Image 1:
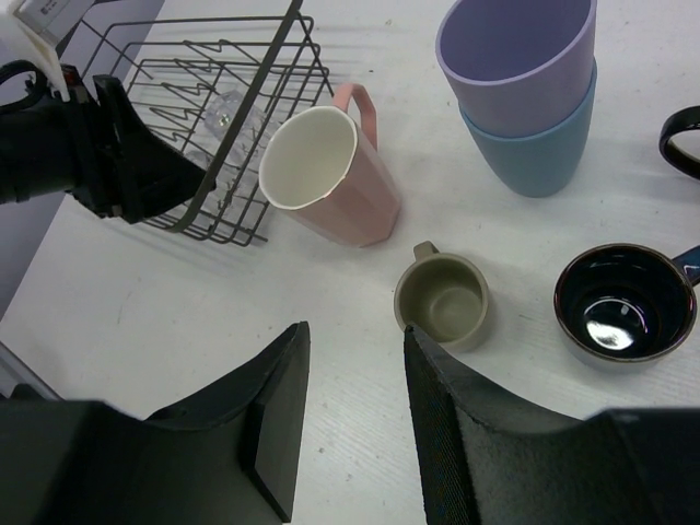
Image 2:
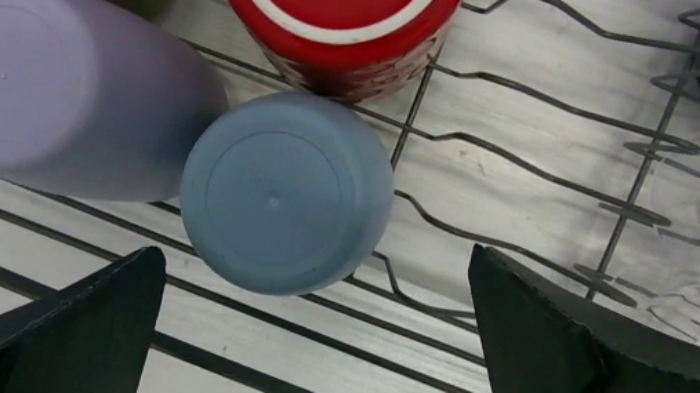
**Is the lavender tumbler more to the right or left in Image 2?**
left

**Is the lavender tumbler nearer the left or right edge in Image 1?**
right

